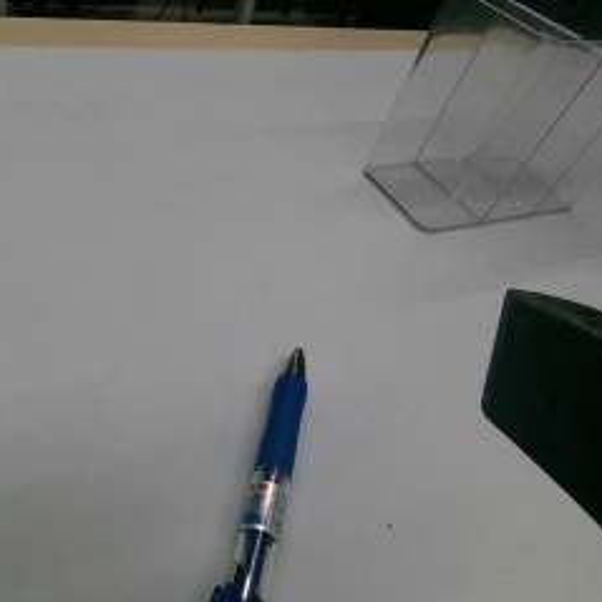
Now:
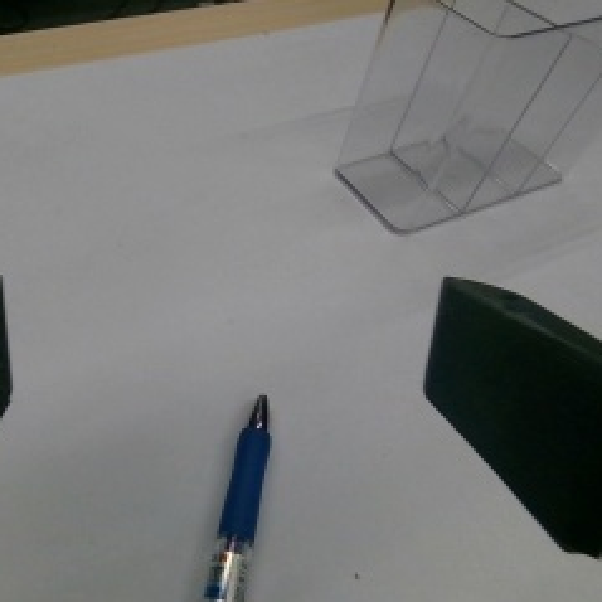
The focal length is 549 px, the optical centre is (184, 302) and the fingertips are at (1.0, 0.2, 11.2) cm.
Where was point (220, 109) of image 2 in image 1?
[255, 105]
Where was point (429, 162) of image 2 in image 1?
[452, 177]
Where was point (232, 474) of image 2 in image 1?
[269, 414]
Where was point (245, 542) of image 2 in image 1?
[284, 476]
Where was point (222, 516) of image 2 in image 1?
[258, 452]
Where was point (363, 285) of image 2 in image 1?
[392, 270]
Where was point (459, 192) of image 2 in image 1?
[479, 205]
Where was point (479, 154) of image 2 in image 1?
[497, 177]
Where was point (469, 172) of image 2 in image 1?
[488, 190]
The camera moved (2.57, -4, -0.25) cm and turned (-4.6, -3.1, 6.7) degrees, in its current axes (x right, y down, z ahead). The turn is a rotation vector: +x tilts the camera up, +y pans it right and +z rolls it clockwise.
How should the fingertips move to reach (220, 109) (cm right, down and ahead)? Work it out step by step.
Match in image 1: (255, 105)
Lens distortion: small
Corrected for the turn = (255, 105) rotated by (4.6, 3.1, -6.7) degrees = (261, 43)
Parallax in y = 43 - 109 = -66 px
Pixels from centre = 43 - 302 = -259 px
Depth = (focal length · move down - pixels from centre · move ahead) / parallax = (549 · (-4) - (-259) · (-0.25)) / (-66) = (-2196 - 64.75) / (-66) = -2260.75 / (-66) = 34.3 cm
Right of the camera = (x - centre x) · depth / focal length = (220 - 184) · 34.3 / 549 = 2.2 cm
Down from the camera = (y - centre y) · depth / focal length = (109 - 302) · 34.3 / 549 = -12.1 cm
From the fingertips = (right, down, depth) - fingertips = (2.2, -12.1, 34.3) - (1.0, 0.2, 11.2) = (1.2, -12.3, 23.1) cm
Would the fingertips close on that exact spot? no
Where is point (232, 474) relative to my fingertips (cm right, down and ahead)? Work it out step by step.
Match in image 1: (269, 414)
Lens distortion: small
Corrected for the turn = (269, 414) rotated by (4.6, 3.1, -6.7) degrees = (308, 357)
Parallax in y = 357 - 474 = -117 px
Pixels from centre = 357 - 302 = 55 px
Depth = (focal length · move down - pixels from centre · move ahead) / parallax = (549 · (-4) - 55 · (-0.25)) / (-117) = (-2196 - (-13.75)) / (-117) = -2182.25 / (-117) = 18.7 cm
Right of the camera = (x - centre x) · depth / focal length = (232 - 184) · 18.7 / 549 = 1.6 cm
Down from the camera = (y - centre y) · depth / focal length = (474 - 302) · 18.7 / 549 = 5.9 cm
From the fingertips = (right, down, depth) - fingertips = (1.6, 5.9, 18.7) - (1.0, 0.2, 11.2) = (0.6, 5.7, 7.5) cm
Would the fingertips close on that exact spot? no
